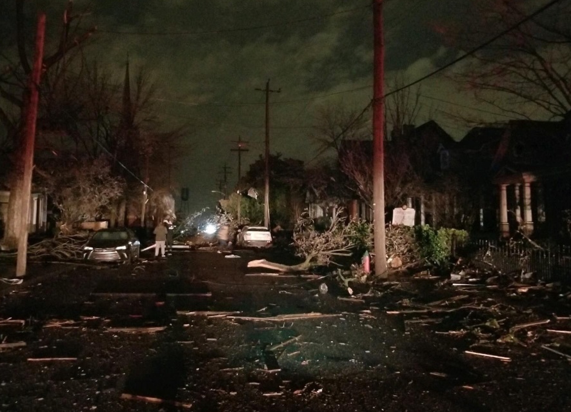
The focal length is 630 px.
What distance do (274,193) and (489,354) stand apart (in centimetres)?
4685

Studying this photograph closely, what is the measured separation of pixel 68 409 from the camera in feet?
22.0

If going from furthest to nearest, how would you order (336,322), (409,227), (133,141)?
1. (133,141)
2. (409,227)
3. (336,322)

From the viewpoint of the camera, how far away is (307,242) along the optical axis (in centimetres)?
2298

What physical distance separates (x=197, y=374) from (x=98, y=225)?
38.6m

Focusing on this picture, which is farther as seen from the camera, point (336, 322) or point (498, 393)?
point (336, 322)

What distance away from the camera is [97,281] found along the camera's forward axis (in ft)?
63.3

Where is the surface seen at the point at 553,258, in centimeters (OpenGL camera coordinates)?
(680, -134, -1591)

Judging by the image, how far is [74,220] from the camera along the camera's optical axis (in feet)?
115

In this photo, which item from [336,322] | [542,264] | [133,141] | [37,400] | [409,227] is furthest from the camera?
[133,141]

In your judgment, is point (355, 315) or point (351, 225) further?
point (351, 225)

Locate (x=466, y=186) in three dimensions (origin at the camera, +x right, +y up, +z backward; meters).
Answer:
(9.22, 1.01, -31.93)

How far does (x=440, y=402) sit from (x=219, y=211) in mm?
57484

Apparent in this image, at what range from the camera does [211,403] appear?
271 inches

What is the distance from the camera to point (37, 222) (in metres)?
40.8

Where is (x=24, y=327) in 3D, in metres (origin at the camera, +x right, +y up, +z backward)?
(-4.63, -2.15, -11.42)

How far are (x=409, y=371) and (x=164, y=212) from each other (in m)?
65.8

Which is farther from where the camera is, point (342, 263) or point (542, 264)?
point (342, 263)

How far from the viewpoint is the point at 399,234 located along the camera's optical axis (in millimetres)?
21425

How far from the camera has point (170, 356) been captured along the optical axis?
9.15m

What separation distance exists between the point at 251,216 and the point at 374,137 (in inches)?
1564

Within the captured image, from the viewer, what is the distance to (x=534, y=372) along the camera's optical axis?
27.5ft

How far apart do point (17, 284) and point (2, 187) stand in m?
19.7
